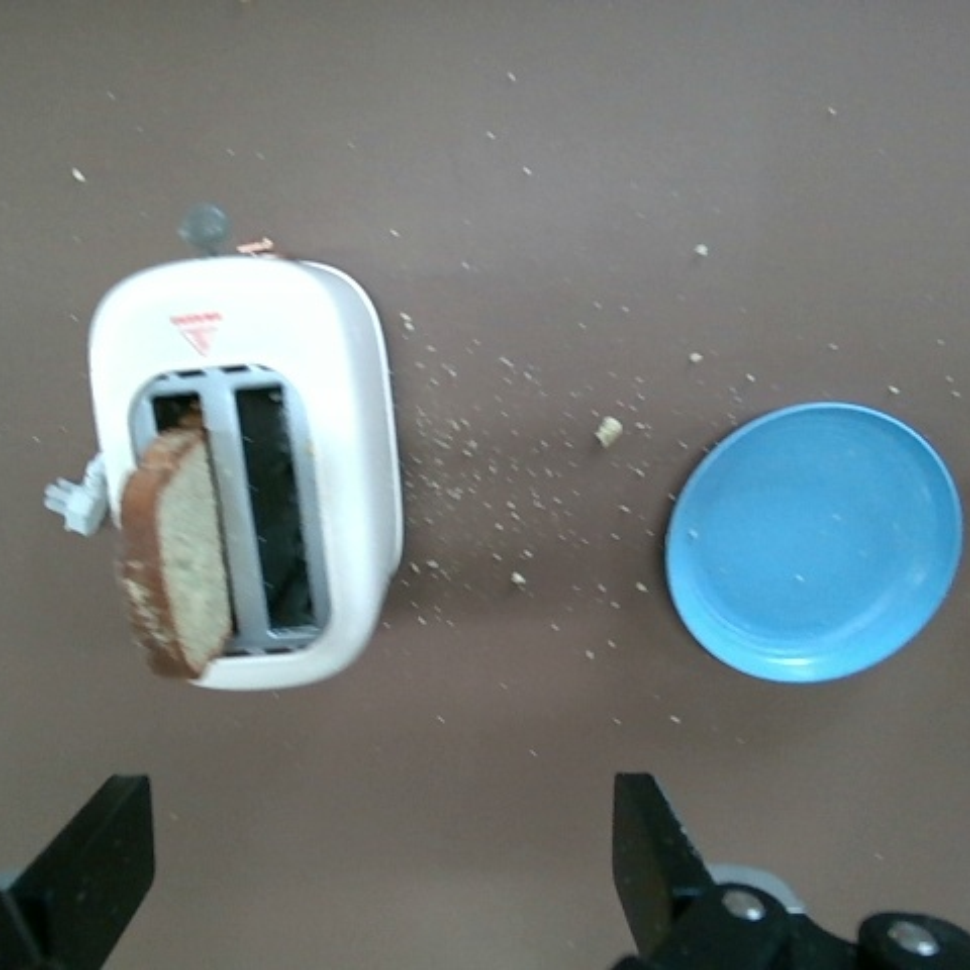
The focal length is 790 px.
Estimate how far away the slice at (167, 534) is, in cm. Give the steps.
Actual size: about 10.6 cm
Opposite edges: (154, 441), (188, 677)
Size in pixels = sqrt((188 - 154)^2 + (677 - 441)^2) = 238 px
Distance from the camera = focal length * actual size / size in pixels = 790 * 10.6 / 238 = 35.2 cm
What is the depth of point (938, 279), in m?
0.505
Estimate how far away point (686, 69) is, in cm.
48.2
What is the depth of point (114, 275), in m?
0.520
